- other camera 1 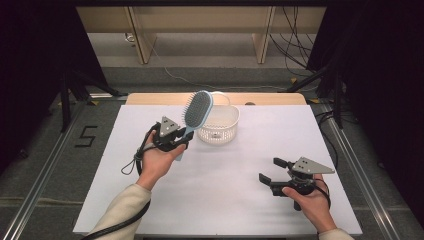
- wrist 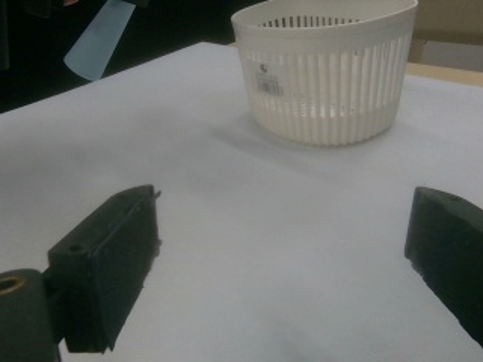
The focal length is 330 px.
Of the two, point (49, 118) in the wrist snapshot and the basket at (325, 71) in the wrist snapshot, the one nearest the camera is the basket at (325, 71) in the wrist snapshot.
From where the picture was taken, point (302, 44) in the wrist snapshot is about 238 mm away.
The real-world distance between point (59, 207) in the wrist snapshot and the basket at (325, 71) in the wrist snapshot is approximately 242 mm.
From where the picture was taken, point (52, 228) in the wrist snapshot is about 257 mm away.
